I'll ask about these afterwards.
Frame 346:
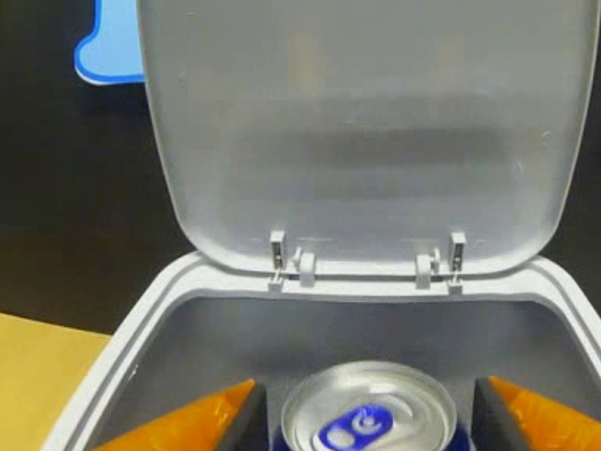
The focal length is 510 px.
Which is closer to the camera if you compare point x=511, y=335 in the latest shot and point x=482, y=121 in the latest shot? Point x=482, y=121 in the latest shot is closest.
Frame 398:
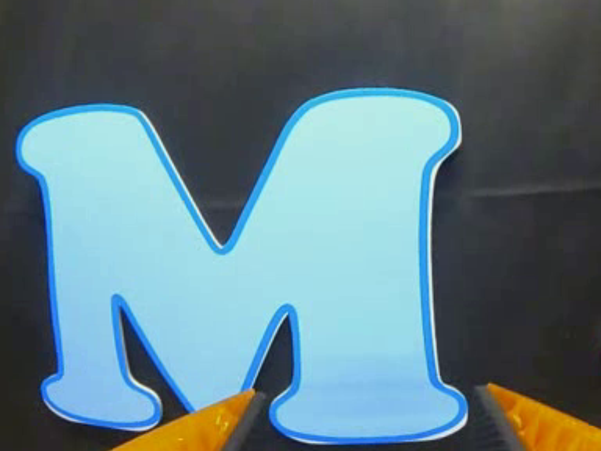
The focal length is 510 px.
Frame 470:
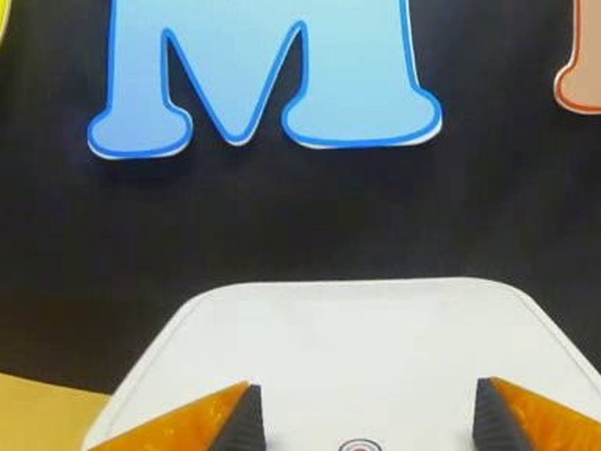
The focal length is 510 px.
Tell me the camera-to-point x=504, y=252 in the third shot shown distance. 49.0 cm, roughly.
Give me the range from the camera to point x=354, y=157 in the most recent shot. Estimated at 46.6 cm.
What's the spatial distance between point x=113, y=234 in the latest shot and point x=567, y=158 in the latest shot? Just about 48.5 cm.
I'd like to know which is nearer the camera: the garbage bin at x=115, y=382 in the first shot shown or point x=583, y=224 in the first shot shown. The garbage bin at x=115, y=382 in the first shot shown.
